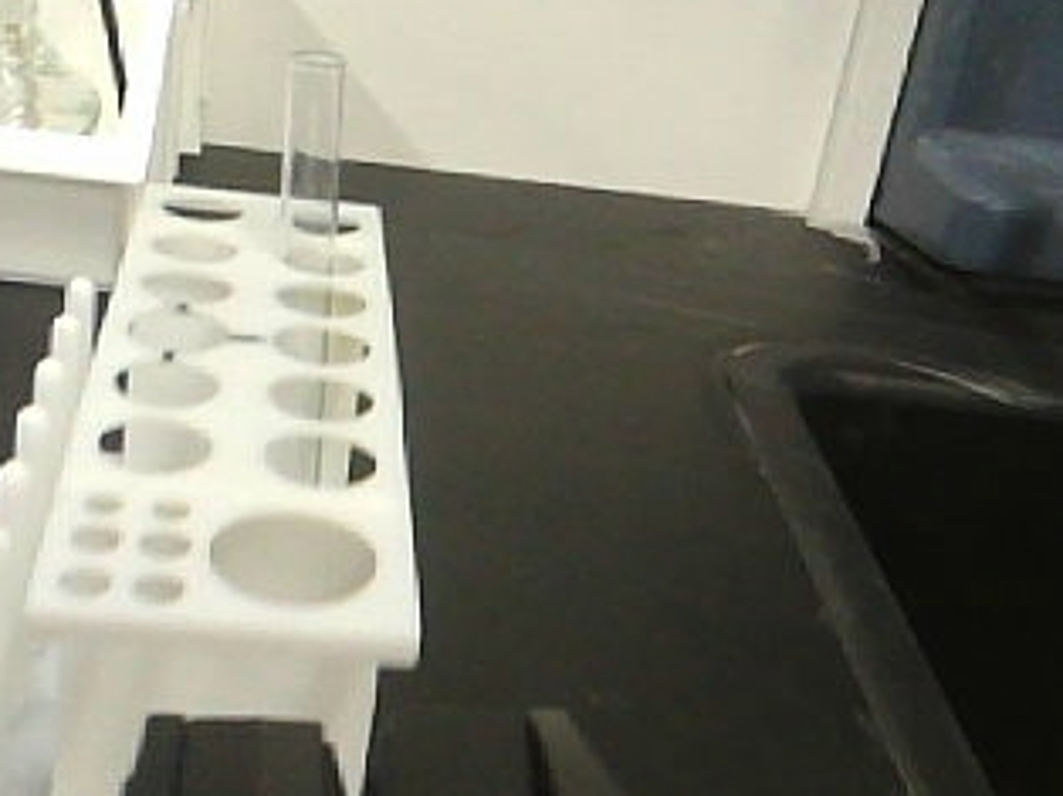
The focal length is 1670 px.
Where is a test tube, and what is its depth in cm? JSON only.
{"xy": [316, 103], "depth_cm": 42.6}
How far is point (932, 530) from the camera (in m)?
0.677
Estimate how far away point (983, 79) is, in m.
0.788
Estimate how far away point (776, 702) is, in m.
0.448
